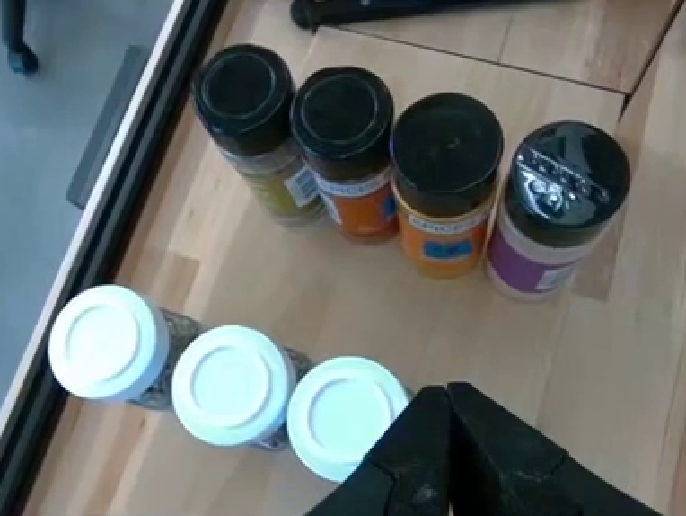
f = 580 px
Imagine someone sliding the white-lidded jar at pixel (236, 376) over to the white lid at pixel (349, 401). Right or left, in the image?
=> right
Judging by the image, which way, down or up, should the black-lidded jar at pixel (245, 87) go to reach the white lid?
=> down
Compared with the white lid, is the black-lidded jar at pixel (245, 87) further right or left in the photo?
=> left
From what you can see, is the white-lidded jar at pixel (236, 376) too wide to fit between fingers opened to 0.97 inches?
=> yes
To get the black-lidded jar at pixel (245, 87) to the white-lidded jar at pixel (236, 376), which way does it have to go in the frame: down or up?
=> down
